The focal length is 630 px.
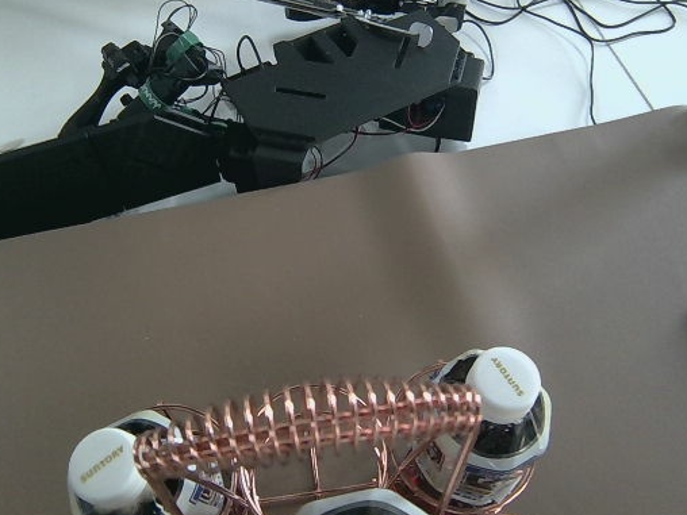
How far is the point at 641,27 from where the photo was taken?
3.076 ft

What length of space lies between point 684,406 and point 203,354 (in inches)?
16.40

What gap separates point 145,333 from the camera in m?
0.57

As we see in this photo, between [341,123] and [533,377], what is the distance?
396 millimetres

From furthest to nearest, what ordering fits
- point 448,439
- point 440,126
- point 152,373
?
point 440,126
point 152,373
point 448,439

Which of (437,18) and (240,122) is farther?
(437,18)

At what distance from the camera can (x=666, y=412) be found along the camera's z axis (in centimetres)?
54.1

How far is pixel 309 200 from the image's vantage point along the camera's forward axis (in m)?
0.65

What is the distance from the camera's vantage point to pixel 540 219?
64.0 cm

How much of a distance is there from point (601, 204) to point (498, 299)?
0.16 meters

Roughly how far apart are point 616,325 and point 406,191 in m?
0.24

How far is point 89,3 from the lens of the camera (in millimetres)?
992

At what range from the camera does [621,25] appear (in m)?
0.94

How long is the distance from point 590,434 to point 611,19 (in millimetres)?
684

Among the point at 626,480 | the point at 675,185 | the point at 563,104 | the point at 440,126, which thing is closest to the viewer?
the point at 626,480

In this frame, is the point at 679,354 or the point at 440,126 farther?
the point at 440,126

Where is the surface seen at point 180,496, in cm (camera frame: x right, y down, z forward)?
(-8.7, 12.8, 33.7)

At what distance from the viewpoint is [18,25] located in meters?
0.96

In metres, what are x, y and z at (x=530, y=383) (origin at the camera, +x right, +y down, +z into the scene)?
(0.101, 0.068, 0.346)

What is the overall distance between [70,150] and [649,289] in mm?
568

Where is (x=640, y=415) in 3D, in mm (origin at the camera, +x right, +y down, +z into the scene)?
(249, 133, 540)

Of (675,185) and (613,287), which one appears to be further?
(675,185)

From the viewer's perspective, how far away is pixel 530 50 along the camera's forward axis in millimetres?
911
